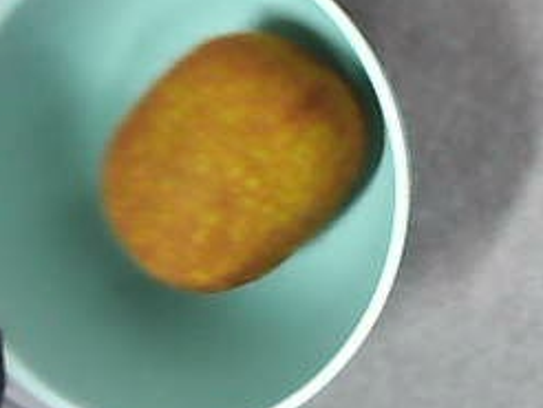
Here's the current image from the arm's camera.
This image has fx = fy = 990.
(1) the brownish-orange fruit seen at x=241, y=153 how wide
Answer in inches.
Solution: Approximately 2.7 inches
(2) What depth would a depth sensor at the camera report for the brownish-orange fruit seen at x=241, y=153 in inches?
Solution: Approximately 9.3 inches
